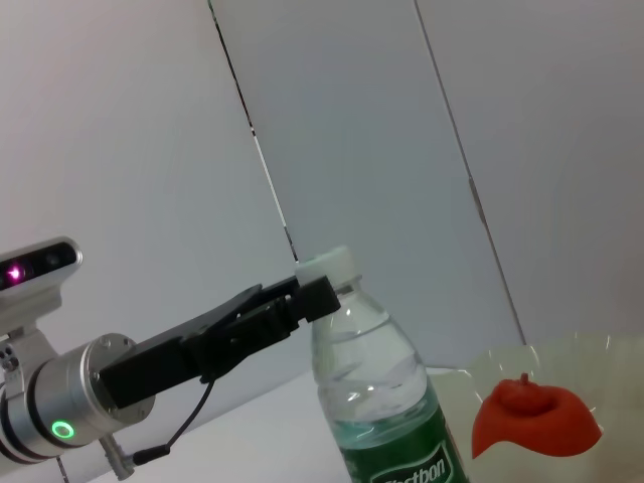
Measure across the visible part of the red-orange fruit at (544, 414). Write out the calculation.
Physical size ≈ 7.7 cm
Edge pixels: (476, 416), (592, 414)
Size in pixels = √((592 − 476)² + (416 − 414)²) = 116 px
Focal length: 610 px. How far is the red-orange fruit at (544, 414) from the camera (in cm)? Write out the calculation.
Distance from the camera = focal length × physical size ÷ size in pixels = 610 × 7.7 ÷ 116 = 40.5 cm
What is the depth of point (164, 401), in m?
0.84
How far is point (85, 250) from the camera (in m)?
0.81
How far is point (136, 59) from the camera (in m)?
0.87
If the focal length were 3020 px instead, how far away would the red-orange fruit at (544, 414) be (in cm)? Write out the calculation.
Distance from the camera = focal length × physical size ÷ size in pixels = 3020 × 7.7 ÷ 116 = 200.5 cm
